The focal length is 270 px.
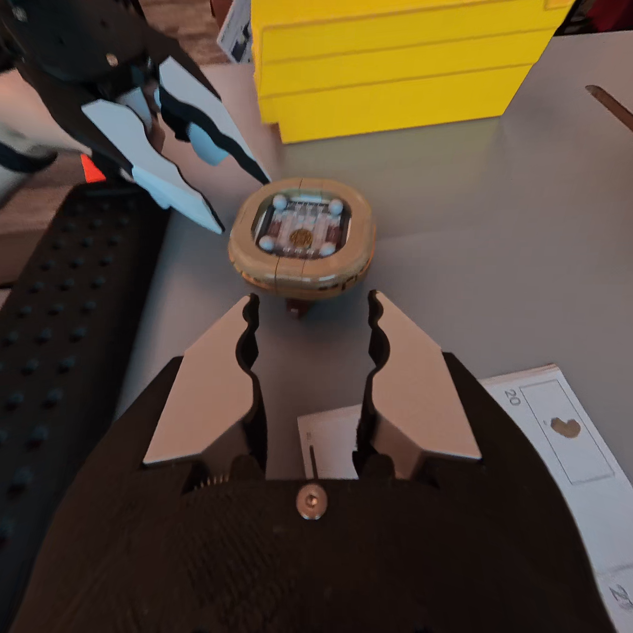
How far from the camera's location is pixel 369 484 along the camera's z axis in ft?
0.173

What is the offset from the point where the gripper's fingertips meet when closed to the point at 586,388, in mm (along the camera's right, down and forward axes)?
(175, 60, 18)

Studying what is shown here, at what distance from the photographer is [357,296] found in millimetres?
210

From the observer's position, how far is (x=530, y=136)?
0.297 metres

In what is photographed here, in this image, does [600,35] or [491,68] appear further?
[600,35]

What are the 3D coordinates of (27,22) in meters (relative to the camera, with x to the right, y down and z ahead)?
(-0.164, -0.167, 0.151)

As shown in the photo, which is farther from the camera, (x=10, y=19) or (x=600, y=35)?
(x=600, y=35)

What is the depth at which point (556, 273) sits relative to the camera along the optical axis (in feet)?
0.697

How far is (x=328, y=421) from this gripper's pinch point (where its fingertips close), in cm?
8.2

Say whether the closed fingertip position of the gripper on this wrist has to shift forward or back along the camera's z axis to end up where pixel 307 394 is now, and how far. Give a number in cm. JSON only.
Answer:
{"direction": "forward", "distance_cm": 2.3}

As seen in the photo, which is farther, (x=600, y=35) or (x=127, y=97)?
(x=600, y=35)

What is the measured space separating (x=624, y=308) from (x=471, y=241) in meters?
0.116

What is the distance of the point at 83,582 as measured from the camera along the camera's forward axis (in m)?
0.043

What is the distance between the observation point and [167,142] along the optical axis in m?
0.322

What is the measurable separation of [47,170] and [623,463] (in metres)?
2.299

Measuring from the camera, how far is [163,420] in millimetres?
69

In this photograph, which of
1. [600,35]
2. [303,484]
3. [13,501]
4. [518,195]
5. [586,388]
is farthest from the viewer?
[600,35]

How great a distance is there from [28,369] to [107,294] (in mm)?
63

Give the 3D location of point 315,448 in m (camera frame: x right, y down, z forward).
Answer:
(-0.001, 0.080, 0.161)

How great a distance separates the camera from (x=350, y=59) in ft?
0.799

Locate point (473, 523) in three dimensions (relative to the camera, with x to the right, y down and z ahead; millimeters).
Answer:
(28, 37, 47)

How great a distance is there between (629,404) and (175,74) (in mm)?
374

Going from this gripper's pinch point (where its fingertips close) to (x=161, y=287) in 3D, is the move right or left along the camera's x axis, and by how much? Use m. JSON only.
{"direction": "left", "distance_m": 0.127}

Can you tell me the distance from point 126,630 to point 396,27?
1.186ft

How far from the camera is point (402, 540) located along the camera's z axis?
4.5 centimetres

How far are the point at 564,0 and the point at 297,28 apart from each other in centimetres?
24.2

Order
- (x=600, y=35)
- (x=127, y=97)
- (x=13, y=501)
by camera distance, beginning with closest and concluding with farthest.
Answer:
1. (x=13, y=501)
2. (x=127, y=97)
3. (x=600, y=35)
